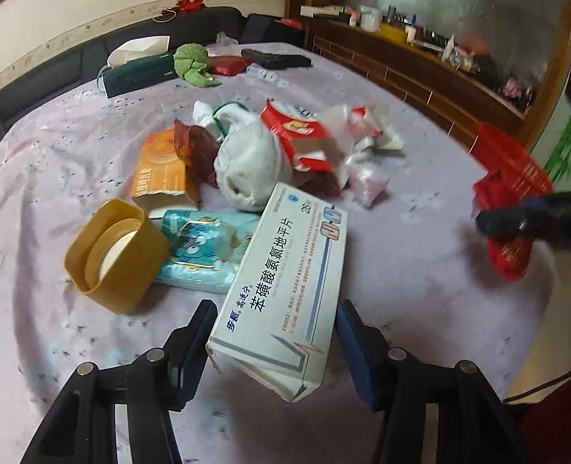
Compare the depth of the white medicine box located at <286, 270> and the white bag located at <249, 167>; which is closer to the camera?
The white medicine box, I think.
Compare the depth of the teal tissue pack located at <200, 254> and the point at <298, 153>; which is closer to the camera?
The teal tissue pack located at <200, 254>, I think.
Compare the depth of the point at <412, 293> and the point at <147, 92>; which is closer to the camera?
The point at <412, 293>, I think.
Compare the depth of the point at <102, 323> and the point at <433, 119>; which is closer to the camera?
The point at <102, 323>, I think.
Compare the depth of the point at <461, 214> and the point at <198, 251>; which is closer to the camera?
The point at <198, 251>, I think.
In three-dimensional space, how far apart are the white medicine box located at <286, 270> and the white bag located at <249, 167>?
6.9cm or so.
